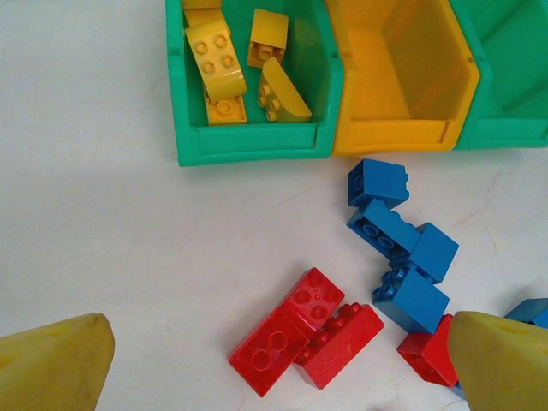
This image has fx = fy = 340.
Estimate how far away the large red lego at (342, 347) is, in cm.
21.9
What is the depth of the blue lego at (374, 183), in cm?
28.1
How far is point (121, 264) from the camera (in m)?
0.239
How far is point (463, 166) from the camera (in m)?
0.339
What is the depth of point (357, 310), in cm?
23.8
